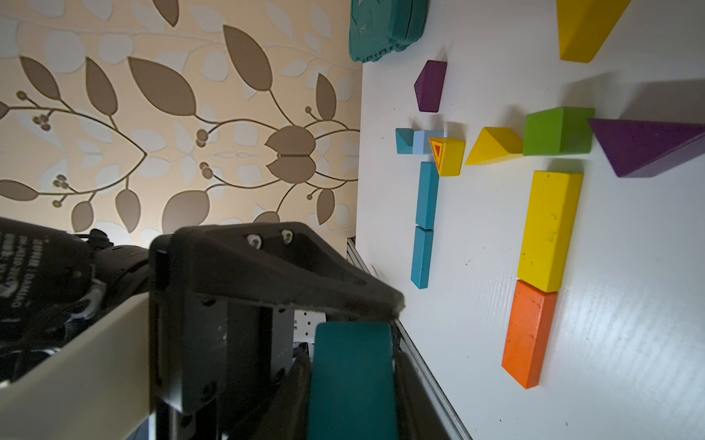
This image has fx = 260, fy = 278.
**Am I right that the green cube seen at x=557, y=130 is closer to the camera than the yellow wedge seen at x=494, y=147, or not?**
Yes

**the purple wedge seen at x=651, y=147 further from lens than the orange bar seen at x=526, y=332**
No

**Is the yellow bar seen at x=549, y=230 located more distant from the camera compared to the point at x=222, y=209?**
No

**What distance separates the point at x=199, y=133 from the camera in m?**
The point at x=199, y=133 has a depth from the camera of 0.658 m.

